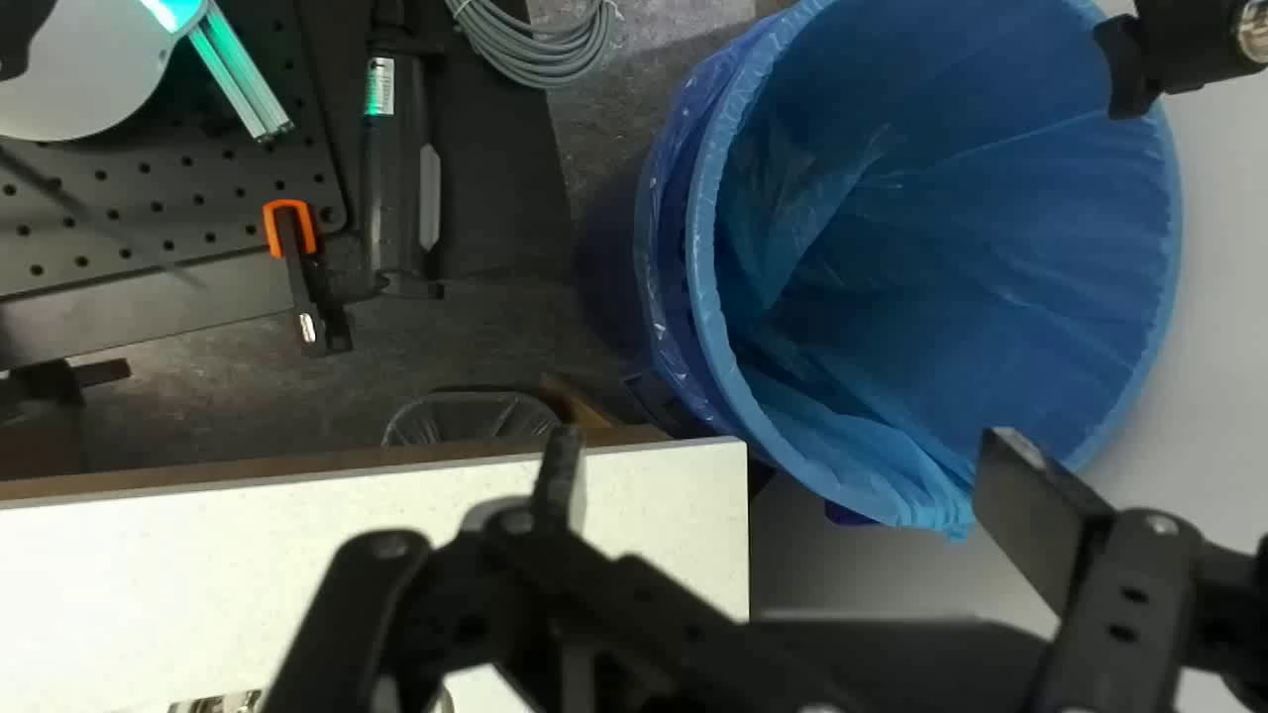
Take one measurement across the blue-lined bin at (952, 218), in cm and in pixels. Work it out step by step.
Real size ≈ 56.6 cm
Edge pixels: (636, 270), (1178, 270)
Size in the image = 1178 - 636 = 542 px
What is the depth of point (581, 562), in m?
0.10
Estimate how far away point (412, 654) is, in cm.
10.3
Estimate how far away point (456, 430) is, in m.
1.47
